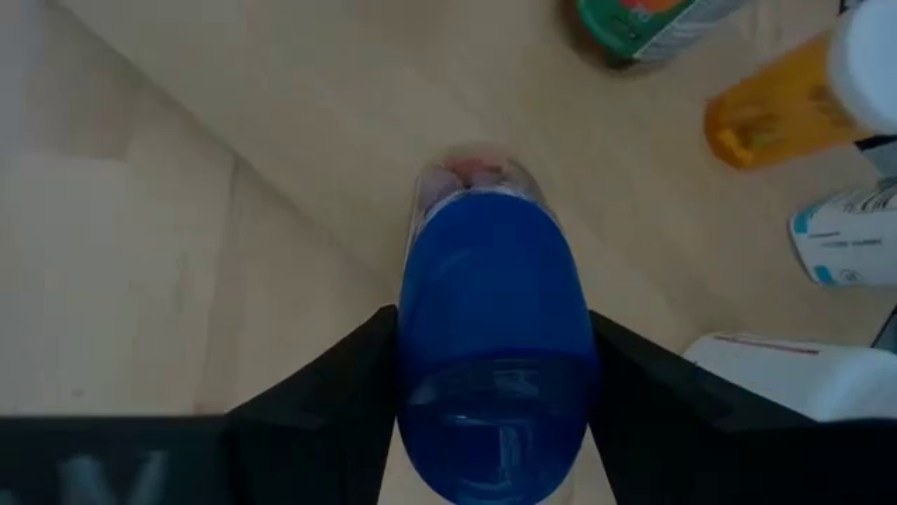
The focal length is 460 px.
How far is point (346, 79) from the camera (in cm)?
17.8
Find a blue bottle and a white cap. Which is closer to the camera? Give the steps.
Blue bottle: at (496, 348), depth: about 7.6 cm
White cap: at (864, 37), depth: about 13.9 cm
Depths: 7.6 < 13.9
Closer to the camera: blue bottle
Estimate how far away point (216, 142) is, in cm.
21.1
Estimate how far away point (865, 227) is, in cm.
17.7
